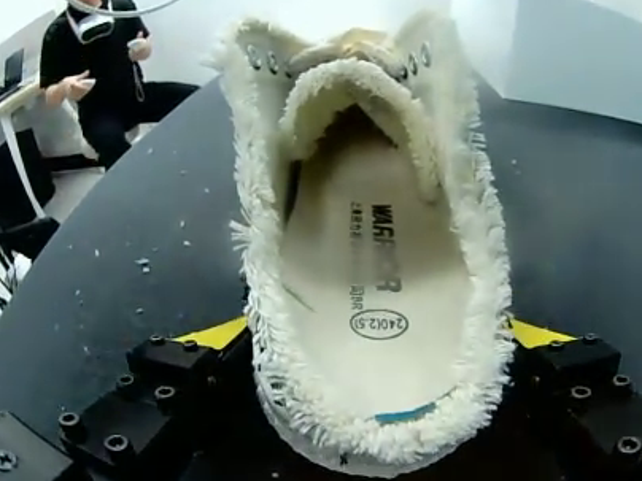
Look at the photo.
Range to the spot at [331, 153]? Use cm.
Estimated at 14.5 centimeters.

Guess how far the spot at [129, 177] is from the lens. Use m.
Around 0.225 meters.

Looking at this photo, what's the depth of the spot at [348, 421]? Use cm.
7.0 centimeters or so.

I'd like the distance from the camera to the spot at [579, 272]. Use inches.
Roughly 5.1 inches.

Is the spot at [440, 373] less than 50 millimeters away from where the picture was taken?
no

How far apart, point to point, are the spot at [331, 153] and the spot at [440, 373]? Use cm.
Close to 10.3 centimeters.

